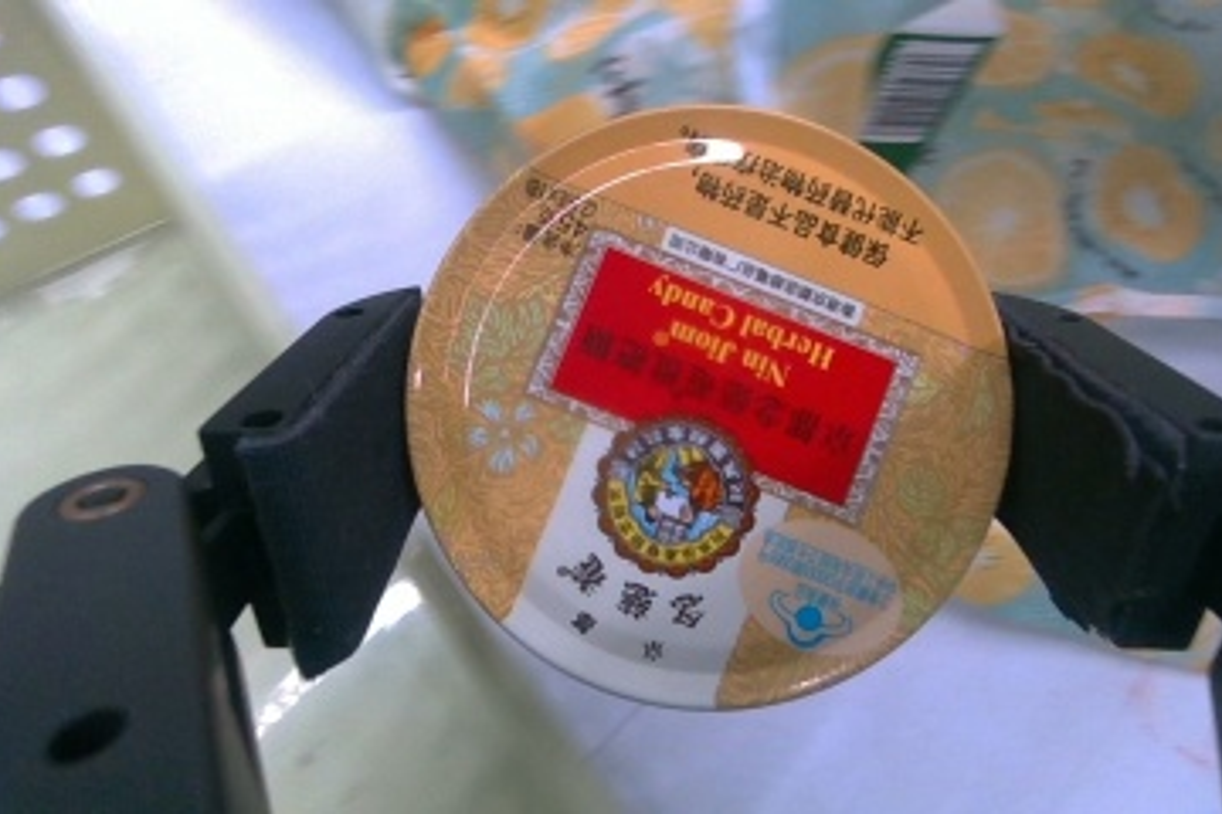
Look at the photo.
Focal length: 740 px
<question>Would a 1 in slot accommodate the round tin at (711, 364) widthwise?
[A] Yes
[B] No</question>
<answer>[B] No</answer>
